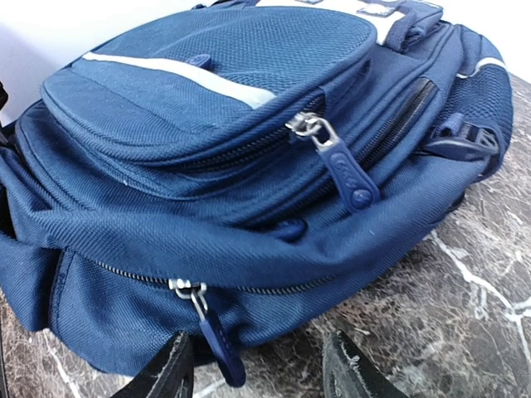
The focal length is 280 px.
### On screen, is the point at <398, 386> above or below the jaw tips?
below

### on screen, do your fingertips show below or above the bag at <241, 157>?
below

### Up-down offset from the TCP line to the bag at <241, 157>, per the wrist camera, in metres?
0.060 up

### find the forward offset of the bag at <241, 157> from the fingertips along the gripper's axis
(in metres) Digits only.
0.026

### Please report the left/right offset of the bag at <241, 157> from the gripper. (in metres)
0.006 left

